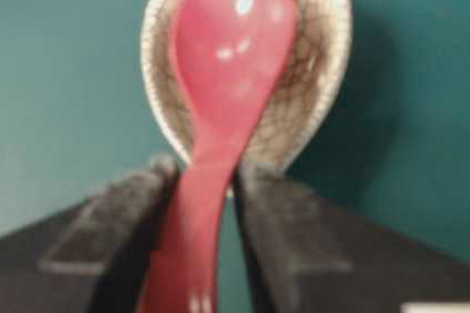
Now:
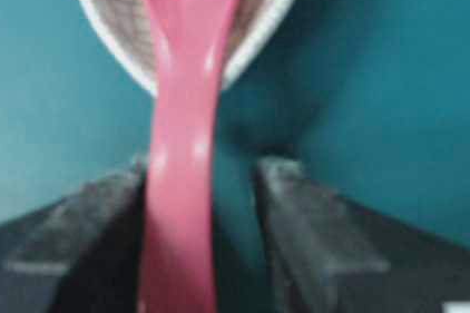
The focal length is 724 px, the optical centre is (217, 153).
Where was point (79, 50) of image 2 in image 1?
[149, 151]
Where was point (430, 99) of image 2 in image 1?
[449, 193]
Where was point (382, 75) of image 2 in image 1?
[407, 172]
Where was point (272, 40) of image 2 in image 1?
[312, 143]
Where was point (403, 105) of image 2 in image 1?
[426, 198]
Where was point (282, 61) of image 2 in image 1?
[320, 160]
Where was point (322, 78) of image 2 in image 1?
[355, 175]
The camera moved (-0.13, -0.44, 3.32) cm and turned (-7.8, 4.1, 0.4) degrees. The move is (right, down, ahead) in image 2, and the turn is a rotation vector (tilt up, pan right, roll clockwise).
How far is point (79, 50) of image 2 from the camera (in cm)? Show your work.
Match in image 1: (149, 151)
Lens distortion: small
Without the rotation = (149, 151) rotated by (7.8, -4.1, -0.4) degrees = (95, 52)
Shift in x = 95 - 79 = 16 px
Pixels from centre = 95 - 217 = -122 px
Depth = (focal length * move right - pixels from centre * move ahead) / shift = (724 * (-0.13) - (-122) * 3.32) / 16 = (-94.12 - (-405.04)) / 16 = 310.92 / 16 = 19.4 cm
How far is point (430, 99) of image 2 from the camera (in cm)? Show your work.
Match in image 1: (449, 193)
Lens distortion: small
Without the rotation = (449, 193) rotated by (7.8, -4.1, -0.4) degrees = (393, 93)
Shift in x = 393 - 430 = -37 px
Pixels from centre = 393 - 217 = 176 px
Depth = (focal length * move right - pixels from centre * move ahead) / shift = (724 * (-0.13) - 176 * 3.32) / (-37) = (-94.12 - 584.32) / (-37) = -678.44 / (-37) = 18.3 cm
